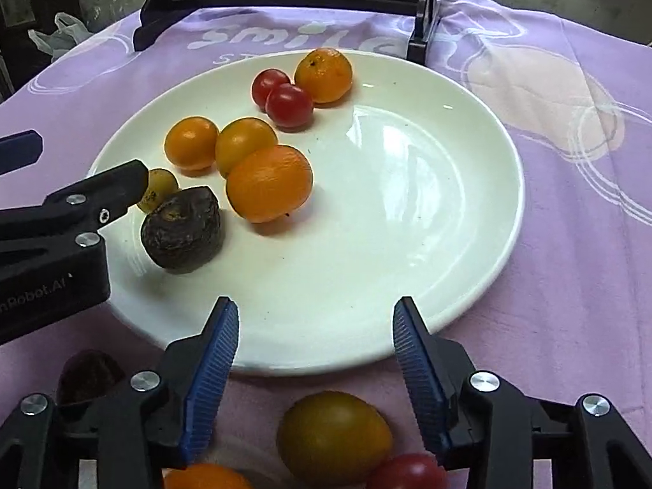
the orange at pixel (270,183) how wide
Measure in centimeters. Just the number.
4

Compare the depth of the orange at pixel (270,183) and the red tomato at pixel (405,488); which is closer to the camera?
red tomato

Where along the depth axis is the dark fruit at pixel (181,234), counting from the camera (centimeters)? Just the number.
18

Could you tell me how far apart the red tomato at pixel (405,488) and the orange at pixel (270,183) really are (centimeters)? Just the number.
14

